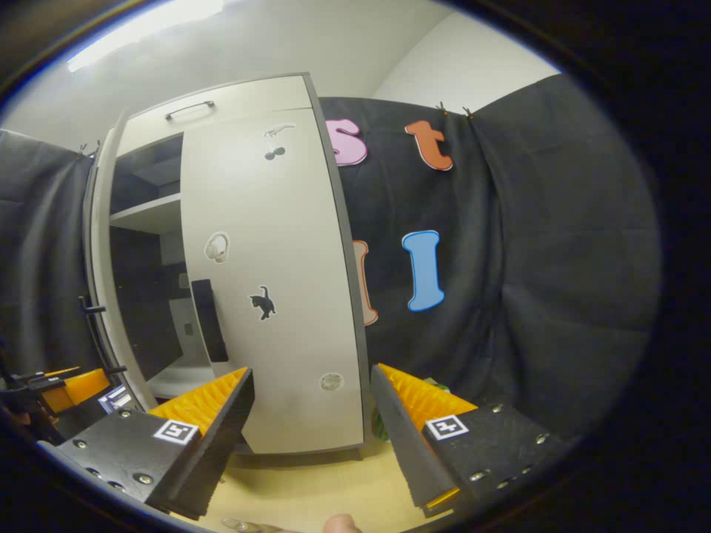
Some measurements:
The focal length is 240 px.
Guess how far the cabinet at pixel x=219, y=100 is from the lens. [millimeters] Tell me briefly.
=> About 319 mm.
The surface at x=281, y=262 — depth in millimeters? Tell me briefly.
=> Around 349 mm.
